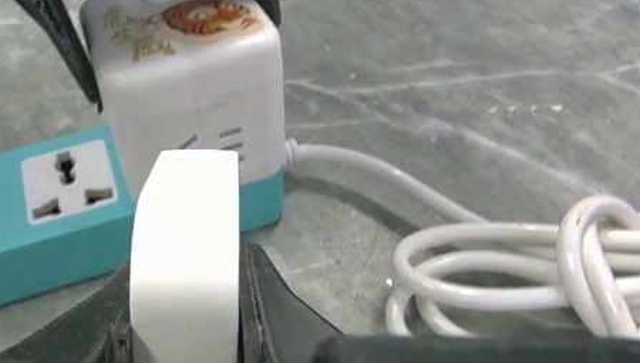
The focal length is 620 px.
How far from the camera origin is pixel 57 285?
0.23 metres

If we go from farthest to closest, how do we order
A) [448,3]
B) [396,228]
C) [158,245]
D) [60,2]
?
[448,3]
[396,228]
[60,2]
[158,245]

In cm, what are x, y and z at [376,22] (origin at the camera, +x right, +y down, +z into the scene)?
(2.9, -8.5, 33.7)

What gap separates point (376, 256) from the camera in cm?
25.2

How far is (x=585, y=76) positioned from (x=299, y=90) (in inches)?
5.51

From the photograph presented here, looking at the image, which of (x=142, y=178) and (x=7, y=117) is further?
(x=7, y=117)

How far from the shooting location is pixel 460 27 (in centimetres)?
33.9

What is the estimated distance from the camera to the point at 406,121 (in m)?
0.30

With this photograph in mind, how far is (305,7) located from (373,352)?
0.32m

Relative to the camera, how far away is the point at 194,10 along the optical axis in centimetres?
19.1

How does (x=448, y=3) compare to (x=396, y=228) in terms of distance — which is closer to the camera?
(x=396, y=228)

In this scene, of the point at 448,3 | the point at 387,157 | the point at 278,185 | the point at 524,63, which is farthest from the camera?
the point at 448,3

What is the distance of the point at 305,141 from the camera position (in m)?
0.28

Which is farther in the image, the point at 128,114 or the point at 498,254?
the point at 498,254

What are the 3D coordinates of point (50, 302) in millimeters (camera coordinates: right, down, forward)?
(-105, 47, 228)

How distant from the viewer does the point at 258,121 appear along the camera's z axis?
0.659ft

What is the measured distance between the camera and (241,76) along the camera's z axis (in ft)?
0.61

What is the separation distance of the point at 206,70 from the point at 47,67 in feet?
0.54

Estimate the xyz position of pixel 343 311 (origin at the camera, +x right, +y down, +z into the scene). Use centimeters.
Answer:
(0.8, 4.9, 23.7)

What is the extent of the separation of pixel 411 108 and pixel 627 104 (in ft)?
0.33

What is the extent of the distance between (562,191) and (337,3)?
153mm

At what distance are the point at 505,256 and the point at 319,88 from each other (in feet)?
0.39

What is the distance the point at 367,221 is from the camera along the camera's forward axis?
0.857 ft
